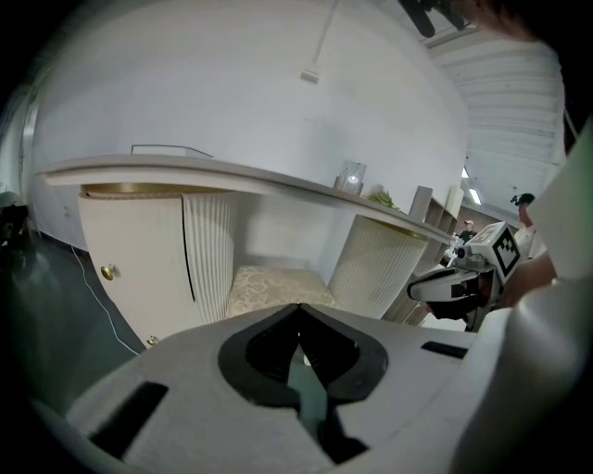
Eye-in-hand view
**Question:** Depth-wise, point (x=386, y=237) or the stool seen at (x=274, y=287): which comes first?
**Answer:** point (x=386, y=237)

**Question:** Checking: how far is point (x=206, y=241) from my camera right now (centimetres)? Leave out the unit.
**Answer:** 24.6

**Question:** From where the camera stands, is point (x=315, y=148) or point (x=400, y=246) closer?
**Answer:** point (x=400, y=246)

